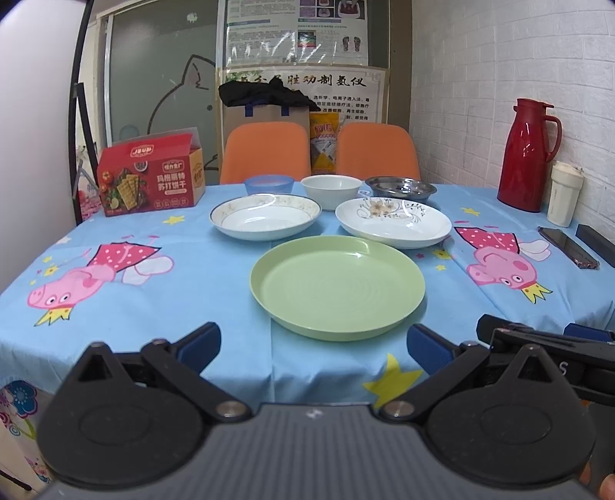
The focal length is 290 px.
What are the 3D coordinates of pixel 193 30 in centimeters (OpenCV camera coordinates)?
(-72.5, -131.1, 116.2)

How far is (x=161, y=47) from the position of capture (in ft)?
3.874

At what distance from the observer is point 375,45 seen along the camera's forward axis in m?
1.280

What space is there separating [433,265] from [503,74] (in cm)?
84.5

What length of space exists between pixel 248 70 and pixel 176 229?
1.317 metres

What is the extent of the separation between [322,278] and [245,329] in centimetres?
11.2

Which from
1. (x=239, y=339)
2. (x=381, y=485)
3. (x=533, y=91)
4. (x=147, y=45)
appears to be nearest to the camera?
(x=381, y=485)

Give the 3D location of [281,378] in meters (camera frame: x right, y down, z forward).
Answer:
(-0.027, 0.093, 0.204)

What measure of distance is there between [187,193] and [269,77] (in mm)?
1180

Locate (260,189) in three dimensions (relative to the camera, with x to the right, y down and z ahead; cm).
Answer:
(-10.8, -12.6, 52.4)

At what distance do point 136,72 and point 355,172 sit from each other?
1501 millimetres

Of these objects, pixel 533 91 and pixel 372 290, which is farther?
pixel 533 91

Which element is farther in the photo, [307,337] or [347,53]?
[347,53]

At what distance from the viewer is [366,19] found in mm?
1198

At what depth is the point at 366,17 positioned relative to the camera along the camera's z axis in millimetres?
1189

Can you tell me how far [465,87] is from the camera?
907 mm

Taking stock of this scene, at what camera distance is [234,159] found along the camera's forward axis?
1086 millimetres

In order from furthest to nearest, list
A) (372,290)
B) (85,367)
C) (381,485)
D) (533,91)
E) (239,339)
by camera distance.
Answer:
(533,91) > (372,290) > (239,339) > (85,367) > (381,485)

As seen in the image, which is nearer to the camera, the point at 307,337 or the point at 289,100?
the point at 307,337

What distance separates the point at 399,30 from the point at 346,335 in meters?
1.755

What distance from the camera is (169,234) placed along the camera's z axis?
0.428m

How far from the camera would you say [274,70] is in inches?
52.49

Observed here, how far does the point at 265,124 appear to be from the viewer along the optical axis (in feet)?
3.525
